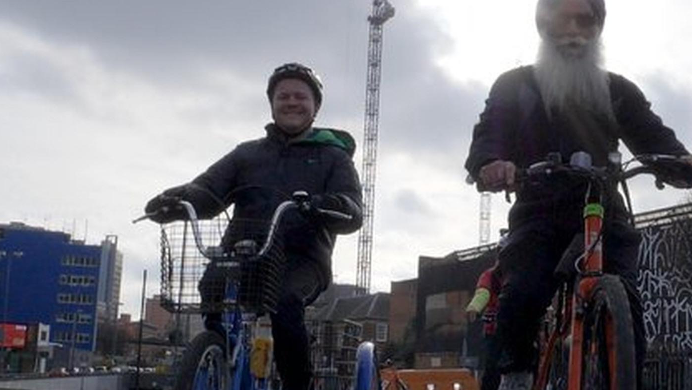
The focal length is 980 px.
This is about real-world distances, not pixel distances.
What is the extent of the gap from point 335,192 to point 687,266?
29568mm

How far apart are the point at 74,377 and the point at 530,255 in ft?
237

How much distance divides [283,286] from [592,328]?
70.0 inches

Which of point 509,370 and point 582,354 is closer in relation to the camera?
point 582,354

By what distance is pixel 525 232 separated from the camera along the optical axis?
3.97 m

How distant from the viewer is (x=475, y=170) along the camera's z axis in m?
3.91

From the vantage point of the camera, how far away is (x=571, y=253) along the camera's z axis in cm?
373

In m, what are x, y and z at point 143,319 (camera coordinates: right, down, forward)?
(-1.11, 0.69, 5.49)

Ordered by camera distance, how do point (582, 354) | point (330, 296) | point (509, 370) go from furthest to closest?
point (330, 296)
point (509, 370)
point (582, 354)

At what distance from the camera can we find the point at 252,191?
508 cm

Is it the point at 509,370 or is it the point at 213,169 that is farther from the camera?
the point at 213,169

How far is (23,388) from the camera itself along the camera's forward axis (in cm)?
5224

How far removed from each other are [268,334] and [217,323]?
2.48 ft

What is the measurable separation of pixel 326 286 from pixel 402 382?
1104cm

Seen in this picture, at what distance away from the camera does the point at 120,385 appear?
79.2 m

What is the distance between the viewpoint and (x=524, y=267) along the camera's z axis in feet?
13.0

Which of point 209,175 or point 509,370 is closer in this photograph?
point 509,370

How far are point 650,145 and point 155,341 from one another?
8.96ft

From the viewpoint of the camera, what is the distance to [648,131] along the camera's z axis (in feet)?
13.5

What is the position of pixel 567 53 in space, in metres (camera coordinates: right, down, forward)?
(0.95, -0.60, 4.14)

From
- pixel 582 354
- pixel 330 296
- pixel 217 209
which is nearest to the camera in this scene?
pixel 582 354

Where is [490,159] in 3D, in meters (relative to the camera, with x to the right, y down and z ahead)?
(0.58, -0.14, 3.92)

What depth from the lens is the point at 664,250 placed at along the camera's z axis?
39.6 meters
